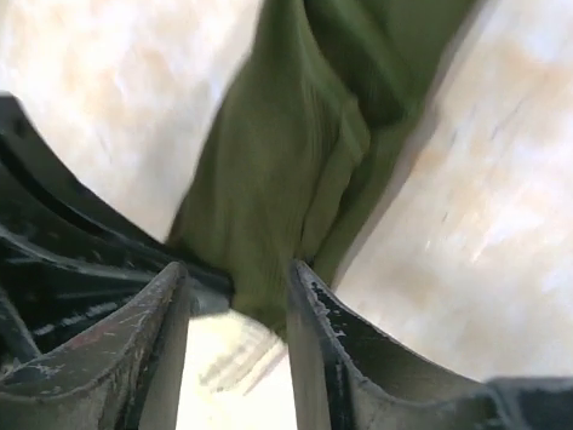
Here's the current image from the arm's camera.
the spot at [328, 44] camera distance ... 20.5 cm.
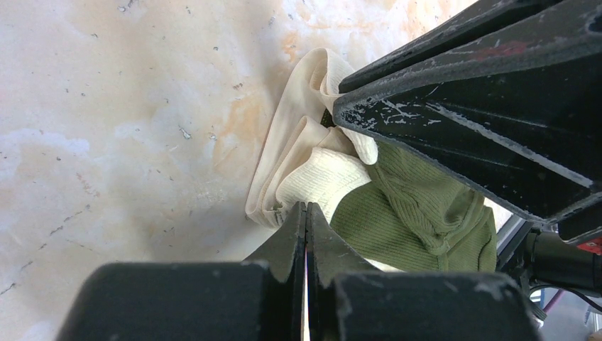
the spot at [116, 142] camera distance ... 11.0 cm.
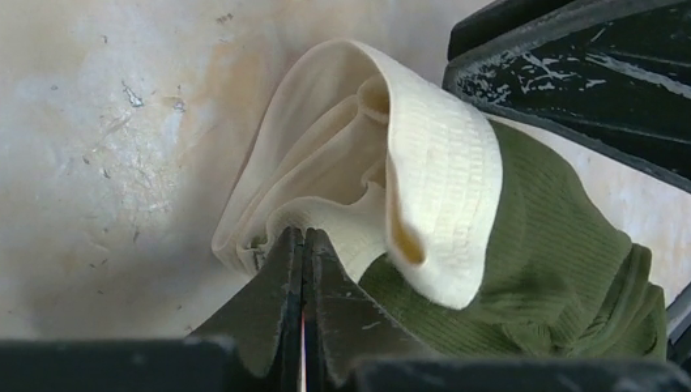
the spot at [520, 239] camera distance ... 18.1 cm.
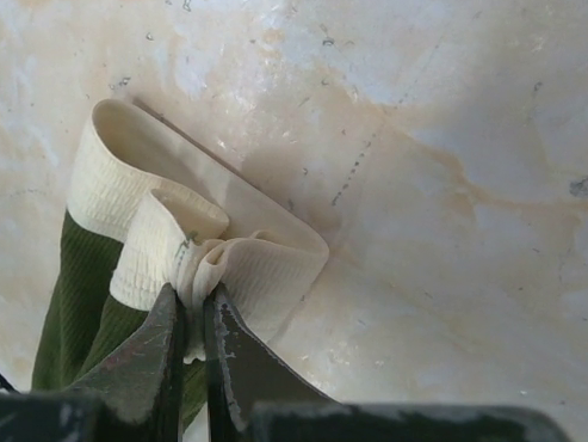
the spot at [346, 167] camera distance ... 14.3 cm.
